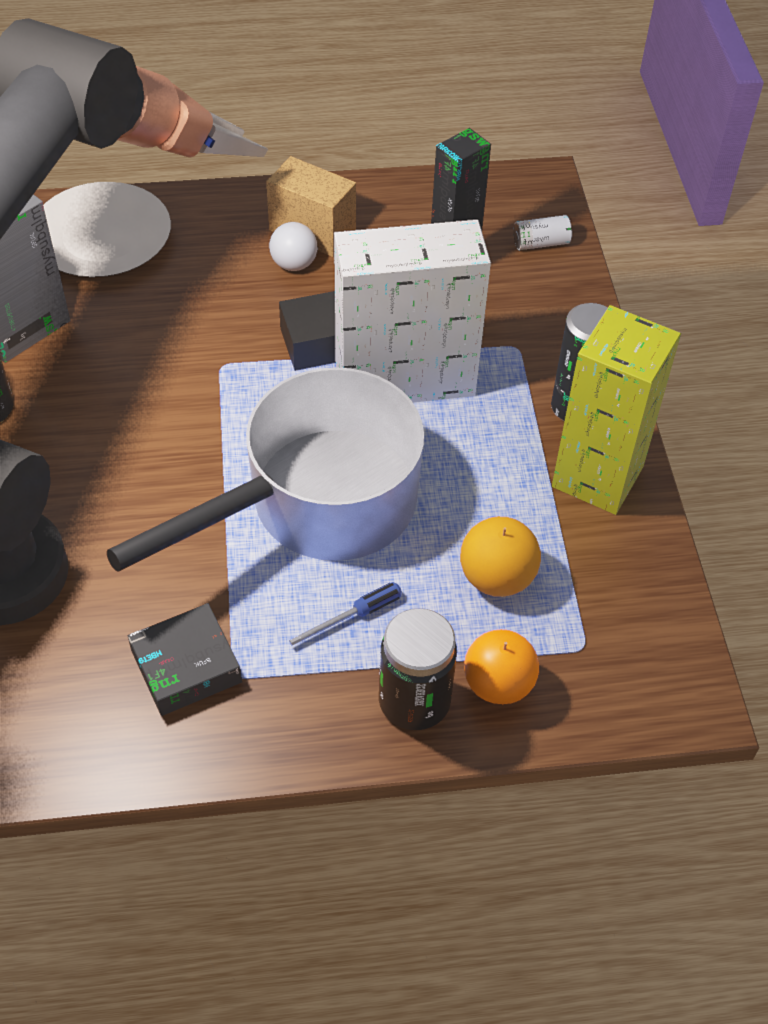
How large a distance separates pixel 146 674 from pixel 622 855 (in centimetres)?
88.4

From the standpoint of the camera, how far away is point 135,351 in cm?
147.6

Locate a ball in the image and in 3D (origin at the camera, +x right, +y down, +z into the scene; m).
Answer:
(293, 246), at (-0.102, -0.299, 1.514)

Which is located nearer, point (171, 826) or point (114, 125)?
point (114, 125)

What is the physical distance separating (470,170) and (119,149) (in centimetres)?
144.6

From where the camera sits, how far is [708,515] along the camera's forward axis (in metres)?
2.174

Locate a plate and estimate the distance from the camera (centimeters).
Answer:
[105,228], 158.6 centimeters

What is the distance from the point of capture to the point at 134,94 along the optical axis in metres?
1.242

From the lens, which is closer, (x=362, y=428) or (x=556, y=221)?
(x=362, y=428)

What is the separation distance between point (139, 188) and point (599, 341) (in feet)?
2.186

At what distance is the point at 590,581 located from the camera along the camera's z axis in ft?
4.295

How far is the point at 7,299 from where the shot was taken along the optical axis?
4.615ft

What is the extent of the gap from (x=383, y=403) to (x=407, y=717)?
33.5 centimetres

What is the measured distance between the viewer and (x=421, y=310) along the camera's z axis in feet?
4.353

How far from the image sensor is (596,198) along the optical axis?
262.6cm

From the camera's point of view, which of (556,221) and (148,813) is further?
(556,221)

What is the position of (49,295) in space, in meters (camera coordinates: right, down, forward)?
(-0.361, -0.233, 1.451)

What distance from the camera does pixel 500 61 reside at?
9.455 feet

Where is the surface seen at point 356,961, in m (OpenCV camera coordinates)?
(-0.035, 0.579, 1.735)
